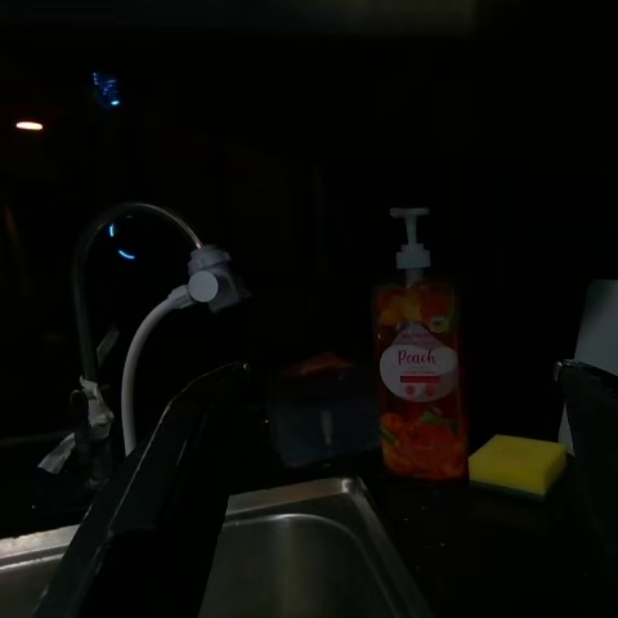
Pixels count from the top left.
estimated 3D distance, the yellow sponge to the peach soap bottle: 4.8 inches
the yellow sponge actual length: 3.4 inches
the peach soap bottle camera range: 19.2 inches
